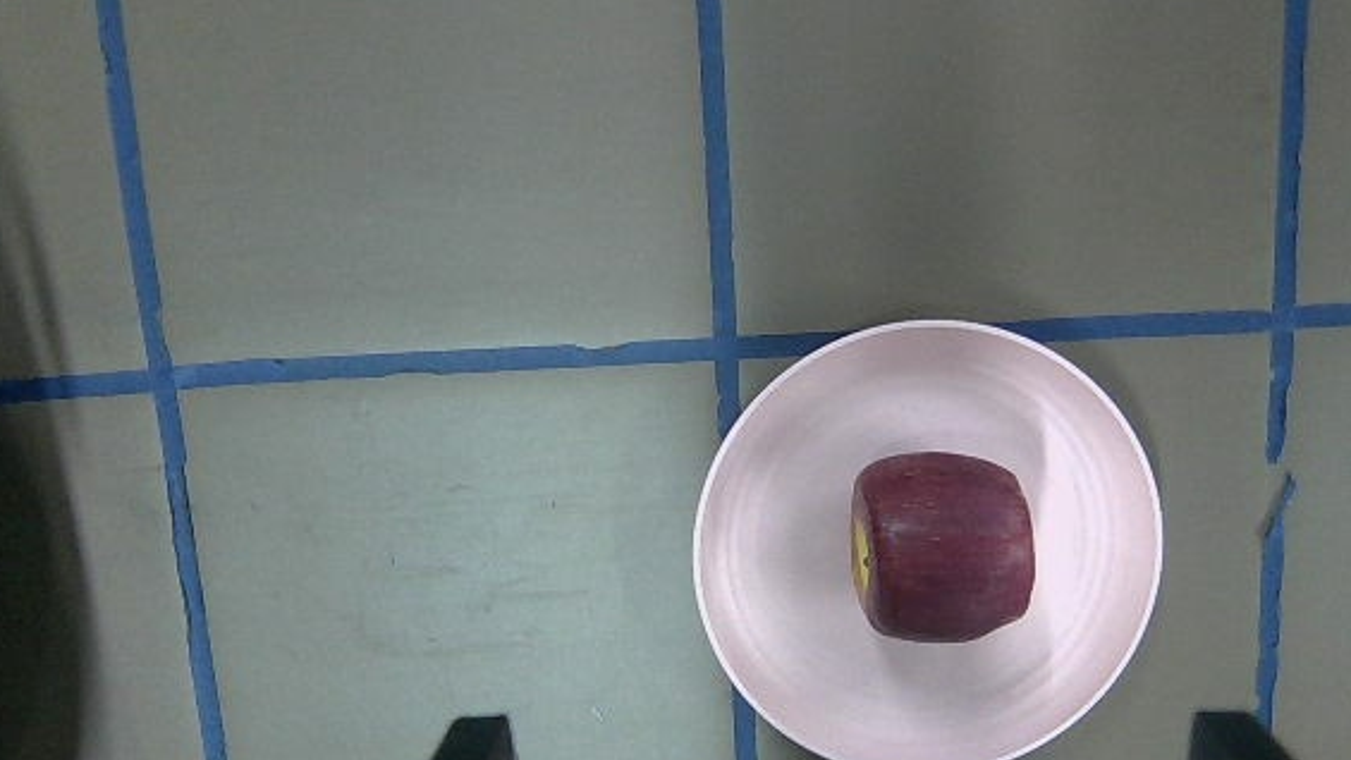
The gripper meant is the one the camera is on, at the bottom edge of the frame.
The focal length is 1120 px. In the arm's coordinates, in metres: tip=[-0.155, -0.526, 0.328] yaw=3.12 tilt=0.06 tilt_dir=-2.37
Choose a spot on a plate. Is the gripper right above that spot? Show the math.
Plate: pixel (883, 703)
Going straight down, the gripper lands at: (780, 443)
Gap right in the image ≈ 0.045 m
Gap up in the image ≈ -0.119 m
Image right, in the arm's axes = (cos(yaw), sin(yaw)) = (cos(3.12), sin(3.12)) = (-1.000, 0.022)
Image up, in the arm's axes = (-sin(yaw), cos(yaw)) = (-0.022, -1.000)
Move = gap right * image right + gap up * image up = 0.045 * (-1.000, 0.022) + (-0.119) * (-0.022, -1.000) = (-0.042, 0.120) m
New position = tip + move = (-0.155, -0.526) + (-0.042, 0.120) = (-0.197, -0.406) m
Length of the move = sqrt((-0.042)^2 + 0.120^2) = 0.127 m
Lined up (within 0.02 m)? 0.127 >= 0.02, so no
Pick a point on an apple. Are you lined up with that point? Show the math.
Apple: pixel (943, 546)
Going straight down, the gripper lands at: (780, 443)
Gap right in the image ≈ 0.058 m
Gap up in the image ≈ -0.030 m
Image right, in the arm's axes = (cos(yaw), sin(yaw)) = (cos(3.12), sin(3.12)) = (-1.000, 0.022)
Image up, in the arm's axes = (-sin(yaw), cos(yaw)) = (-0.022, -1.000)
Move = gap right * image right + gap up * image up = 0.058 * (-1.000, 0.022) + (-0.030) * (-0.022, -1.000) = (-0.057, 0.031) m
New position = tip + move = (-0.155, -0.526) + (-0.057, 0.031) = (-0.212, -0.495) m
Length of the move = sqrt((-0.057)^2 + 0.031^2) = 0.065 m
Lined up (within 0.02 m)? 0.065 >= 0.02, so no
